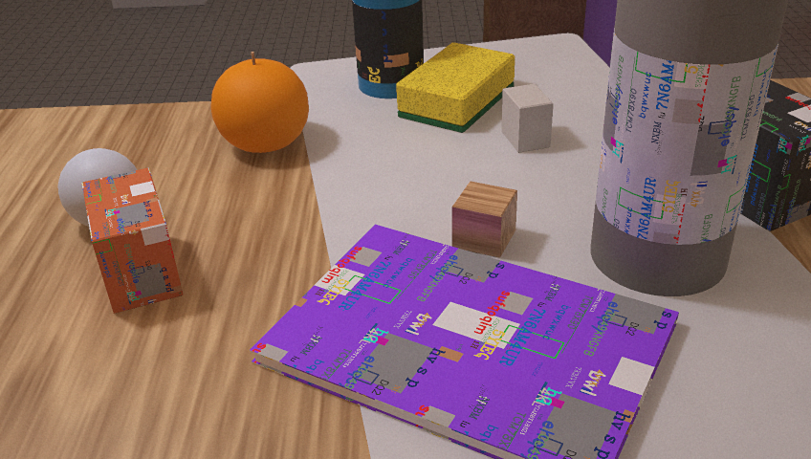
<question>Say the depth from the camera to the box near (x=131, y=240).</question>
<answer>51.0 centimeters.</answer>
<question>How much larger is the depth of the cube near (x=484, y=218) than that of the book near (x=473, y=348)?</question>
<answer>7.2 centimeters.</answer>
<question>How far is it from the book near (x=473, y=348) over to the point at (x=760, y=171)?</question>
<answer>24.4 centimeters.</answer>
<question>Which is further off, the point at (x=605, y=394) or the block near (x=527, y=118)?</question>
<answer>The block near (x=527, y=118).</answer>
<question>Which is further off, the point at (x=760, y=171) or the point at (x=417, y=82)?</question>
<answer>The point at (x=417, y=82).</answer>
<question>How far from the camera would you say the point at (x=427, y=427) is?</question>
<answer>44.4 centimeters.</answer>
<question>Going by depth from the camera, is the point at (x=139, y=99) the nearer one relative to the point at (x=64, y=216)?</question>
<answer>No.</answer>
